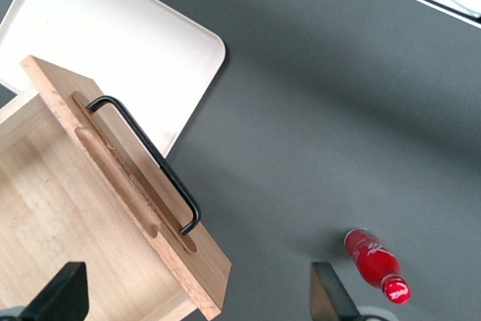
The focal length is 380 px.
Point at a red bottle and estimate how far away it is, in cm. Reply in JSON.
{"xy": [377, 264], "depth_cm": 48.9}
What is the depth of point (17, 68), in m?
0.684
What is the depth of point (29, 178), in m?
0.465
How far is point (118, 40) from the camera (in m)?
0.661
